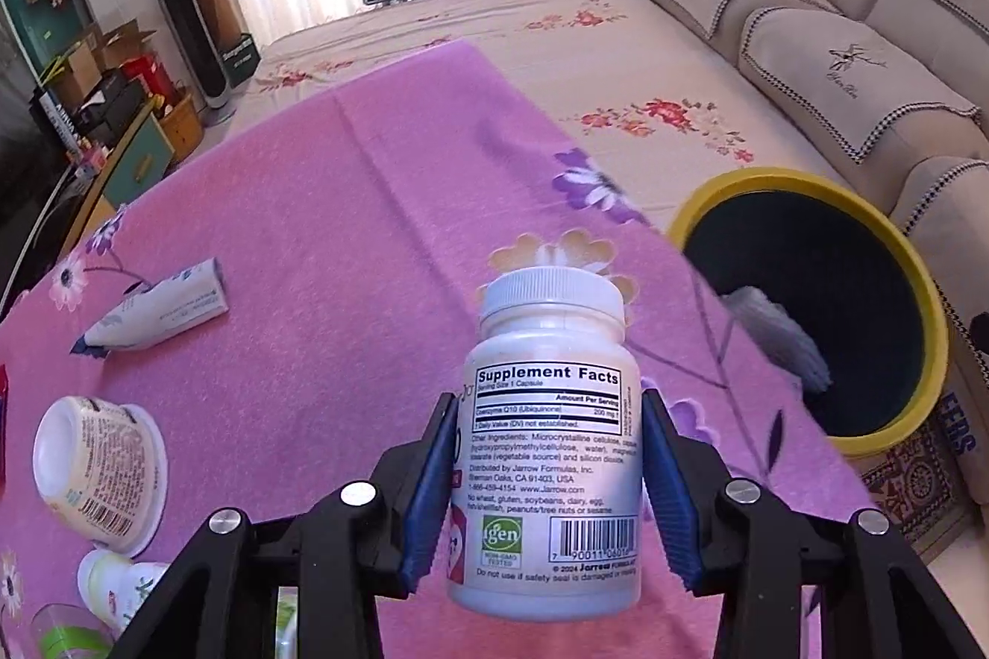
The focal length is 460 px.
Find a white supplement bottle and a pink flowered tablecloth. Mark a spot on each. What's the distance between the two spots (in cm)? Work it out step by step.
White supplement bottle: at (547, 452), depth ≈ 8.8 cm
Pink flowered tablecloth: at (338, 191), depth ≈ 25.9 cm
Difference in the image plane ≈ 15.8 cm
Depth difference = 25.9 − 8.8 = 17.1 cm
Total distance = √(difference in the image plane² + depth difference²) = √(15.8² + 17.1²) = 23.3 cm
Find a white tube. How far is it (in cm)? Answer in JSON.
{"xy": [159, 311], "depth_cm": 19.5}
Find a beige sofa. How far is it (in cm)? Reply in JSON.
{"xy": [883, 65], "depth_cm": 83.5}
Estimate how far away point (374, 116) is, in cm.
28.8
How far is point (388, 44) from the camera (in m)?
1.523
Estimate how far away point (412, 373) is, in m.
0.197
